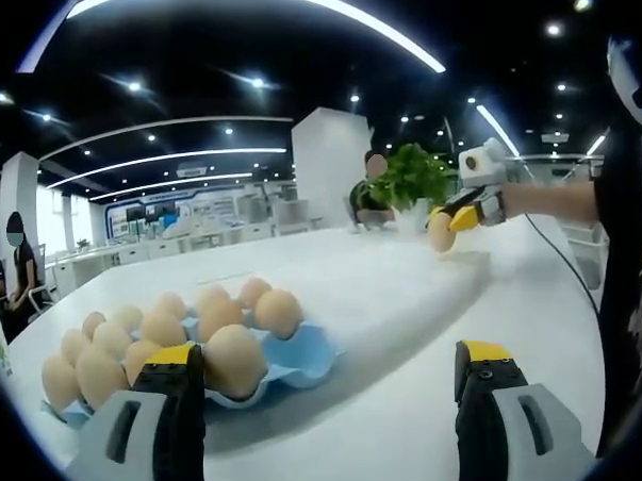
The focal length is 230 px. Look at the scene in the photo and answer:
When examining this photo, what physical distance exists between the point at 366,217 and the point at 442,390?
0.937 meters

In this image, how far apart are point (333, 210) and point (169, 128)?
344.1 cm

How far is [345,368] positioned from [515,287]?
25.1 centimetres

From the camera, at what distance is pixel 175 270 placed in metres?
0.547

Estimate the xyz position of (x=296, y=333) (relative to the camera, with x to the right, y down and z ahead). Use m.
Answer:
(-0.018, 0.070, 0.158)

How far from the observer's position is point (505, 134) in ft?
11.809

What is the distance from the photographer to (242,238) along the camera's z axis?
2.769m

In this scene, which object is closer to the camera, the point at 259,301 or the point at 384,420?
the point at 384,420

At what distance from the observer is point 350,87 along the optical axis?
2.995 metres

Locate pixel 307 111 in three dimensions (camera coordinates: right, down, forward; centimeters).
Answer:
(-25.8, -234.0, 361.1)

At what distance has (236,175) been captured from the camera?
5414 millimetres

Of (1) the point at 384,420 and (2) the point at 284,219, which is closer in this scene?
(1) the point at 384,420

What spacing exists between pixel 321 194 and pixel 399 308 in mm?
3472

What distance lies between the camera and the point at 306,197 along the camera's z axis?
3900 mm

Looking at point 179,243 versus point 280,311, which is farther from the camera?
point 179,243

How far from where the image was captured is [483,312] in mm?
184

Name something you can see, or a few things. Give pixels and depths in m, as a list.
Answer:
- egg tray (294, 355): 0.142 m

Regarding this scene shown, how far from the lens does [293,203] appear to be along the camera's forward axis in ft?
10.219
